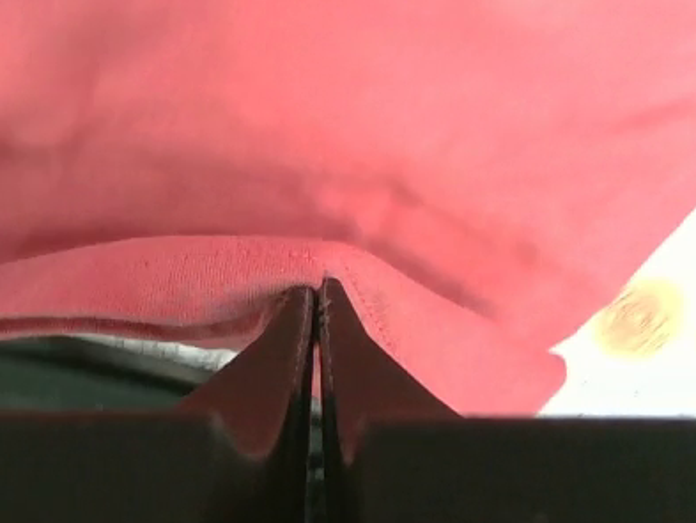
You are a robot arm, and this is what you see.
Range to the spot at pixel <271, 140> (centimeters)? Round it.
20 centimeters
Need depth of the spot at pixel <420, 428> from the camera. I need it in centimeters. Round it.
3 centimeters
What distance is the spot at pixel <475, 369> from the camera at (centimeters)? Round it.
22 centimeters
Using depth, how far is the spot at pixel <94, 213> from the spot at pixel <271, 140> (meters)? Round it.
0.05 meters
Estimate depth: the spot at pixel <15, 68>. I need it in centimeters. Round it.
17 centimeters
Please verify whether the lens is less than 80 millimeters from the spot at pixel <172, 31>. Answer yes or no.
no
